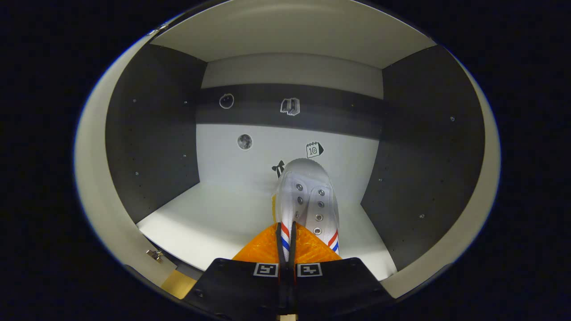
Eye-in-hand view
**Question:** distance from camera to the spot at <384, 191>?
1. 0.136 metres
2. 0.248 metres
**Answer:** 2.

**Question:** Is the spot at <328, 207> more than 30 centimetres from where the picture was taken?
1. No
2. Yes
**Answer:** 1.

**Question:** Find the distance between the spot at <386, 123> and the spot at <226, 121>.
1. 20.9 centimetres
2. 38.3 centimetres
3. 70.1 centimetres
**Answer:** 2.

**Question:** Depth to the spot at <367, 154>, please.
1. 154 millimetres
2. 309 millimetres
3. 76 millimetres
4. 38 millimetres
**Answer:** 2.

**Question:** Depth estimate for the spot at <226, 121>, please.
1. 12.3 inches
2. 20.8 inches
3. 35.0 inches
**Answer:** 1.

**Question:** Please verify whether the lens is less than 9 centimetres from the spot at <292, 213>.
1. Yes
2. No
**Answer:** 2.

